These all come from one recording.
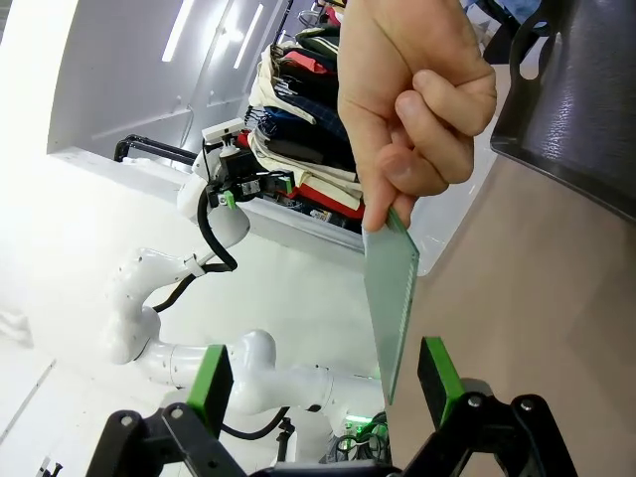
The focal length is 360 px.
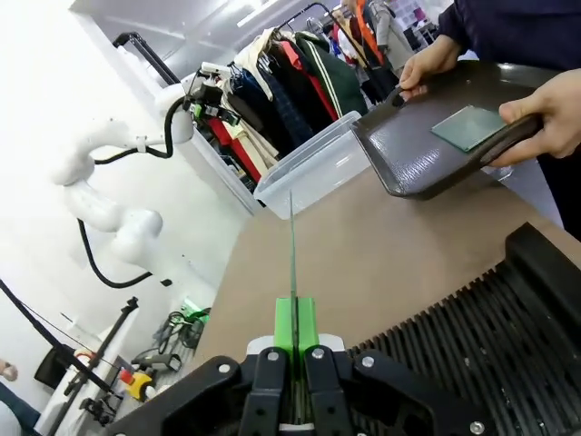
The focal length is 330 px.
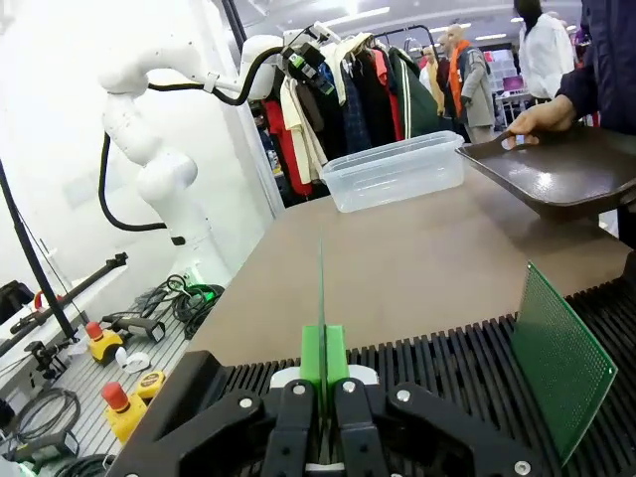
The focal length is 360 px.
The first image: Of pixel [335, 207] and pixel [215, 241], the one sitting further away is pixel [335, 207].
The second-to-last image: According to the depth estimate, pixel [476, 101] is 0.41 meters from the camera.
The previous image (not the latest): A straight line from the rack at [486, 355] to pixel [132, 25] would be 3.38 meters long.
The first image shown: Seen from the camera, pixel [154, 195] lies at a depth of 1.77 meters.
